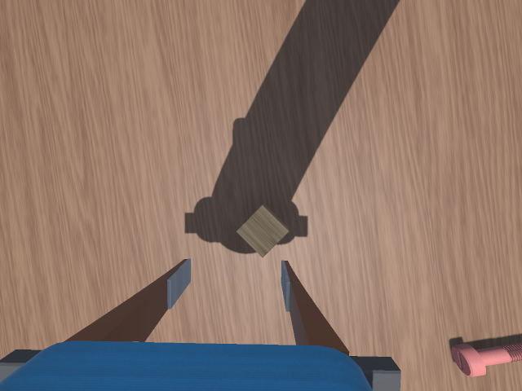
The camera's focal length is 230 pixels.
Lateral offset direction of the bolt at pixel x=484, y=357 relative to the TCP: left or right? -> Right, I think.
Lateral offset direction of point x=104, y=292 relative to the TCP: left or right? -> Left, I think.
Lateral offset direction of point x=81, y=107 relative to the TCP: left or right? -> Left, I think.
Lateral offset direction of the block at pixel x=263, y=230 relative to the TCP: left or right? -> Right, I think.
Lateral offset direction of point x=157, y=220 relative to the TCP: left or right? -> Left, I think.
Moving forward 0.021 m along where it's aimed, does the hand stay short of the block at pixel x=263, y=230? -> yes
